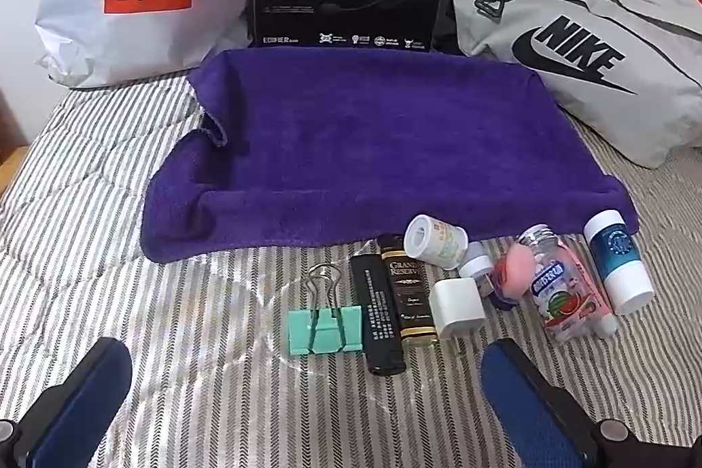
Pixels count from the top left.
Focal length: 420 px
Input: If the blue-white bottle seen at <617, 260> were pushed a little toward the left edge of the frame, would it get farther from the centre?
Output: no
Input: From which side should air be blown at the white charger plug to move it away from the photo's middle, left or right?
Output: left
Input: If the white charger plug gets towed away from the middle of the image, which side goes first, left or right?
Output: right
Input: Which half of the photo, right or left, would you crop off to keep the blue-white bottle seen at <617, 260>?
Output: left
